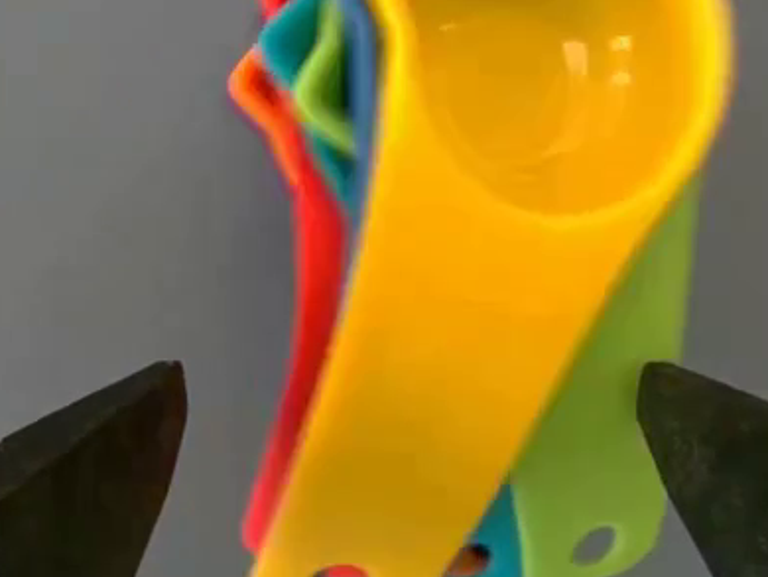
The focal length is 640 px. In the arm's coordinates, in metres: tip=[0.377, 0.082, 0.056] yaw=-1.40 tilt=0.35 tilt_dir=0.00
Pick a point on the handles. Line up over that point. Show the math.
Handles: at (373, 507)
Where the gripper would land: (416, 388)
Error right in the picture ~ -0.008 m
Error up in the picture ~ -0.021 m
Picture right, in the arm's axes = (cos(yaw), sin(yaw)) = (cos(-1.40), sin(-1.40)) = (0.170, -0.985)
Picture up, in the arm's axes = (-sin(yaw), cos(yaw)) = (0.985, 0.170)
Move = error right * picture right + error up * picture up = -0.008 * (0.170, -0.985) + (-0.021) * (0.985, 0.170) = (-0.022, 0.004) m
Goal = tip + move = (0.377, 0.082) + (-0.022, 0.004) = (0.355, 0.086) m
Length of the move = sqrt((-0.022)**2 + 0.004**2) = 0.022 m
Lined up to begin with (within 0.02 m)? 0.022 >= 0.02, so no
